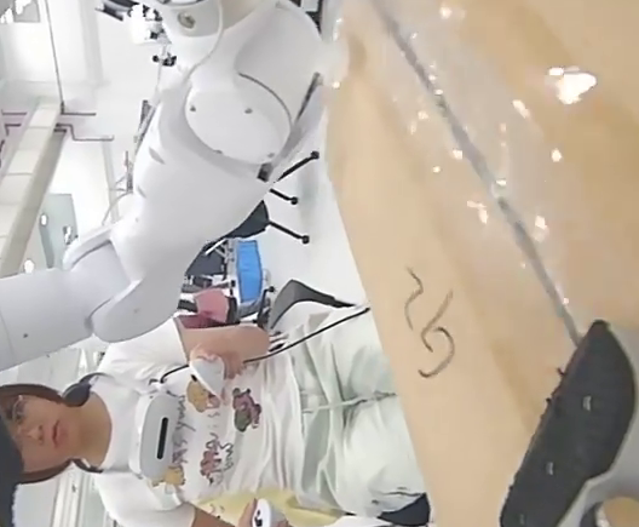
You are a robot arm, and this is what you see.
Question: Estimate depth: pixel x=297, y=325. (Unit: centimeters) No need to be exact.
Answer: approx. 121 cm

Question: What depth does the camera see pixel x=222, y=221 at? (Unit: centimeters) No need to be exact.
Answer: approx. 47 cm

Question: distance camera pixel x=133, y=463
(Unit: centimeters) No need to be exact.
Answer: approx. 95 cm

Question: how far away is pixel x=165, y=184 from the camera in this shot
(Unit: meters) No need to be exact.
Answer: approx. 0.45 m

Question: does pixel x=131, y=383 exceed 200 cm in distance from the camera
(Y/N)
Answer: N

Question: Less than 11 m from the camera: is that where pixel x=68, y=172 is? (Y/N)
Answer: Y

